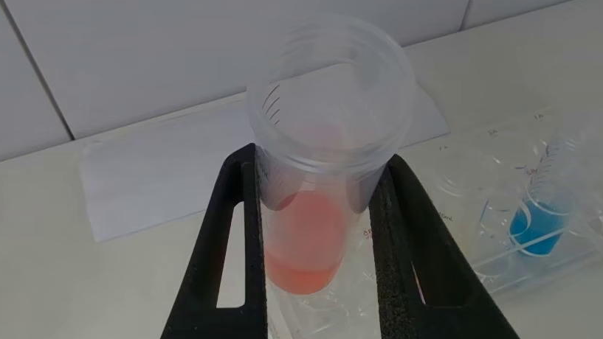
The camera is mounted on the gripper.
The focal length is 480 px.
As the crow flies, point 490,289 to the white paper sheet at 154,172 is 259 millimeters.
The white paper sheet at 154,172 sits 374 millimeters from the camera.
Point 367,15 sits 443 millimeters from the camera.
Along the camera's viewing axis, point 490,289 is 318 millimeters out.
